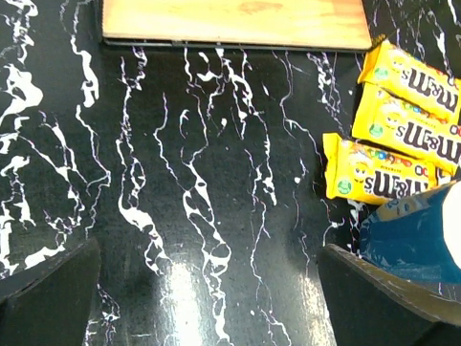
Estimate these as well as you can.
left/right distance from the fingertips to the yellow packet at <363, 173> Right 14.7 cm.
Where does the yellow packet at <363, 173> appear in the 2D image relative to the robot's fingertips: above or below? Above.
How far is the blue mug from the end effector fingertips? Approx. 20.4 cm.
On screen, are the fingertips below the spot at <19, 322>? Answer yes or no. No.
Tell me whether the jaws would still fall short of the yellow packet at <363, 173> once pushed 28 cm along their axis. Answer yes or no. No.
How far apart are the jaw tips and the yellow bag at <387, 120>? Approx. 32.5 cm.
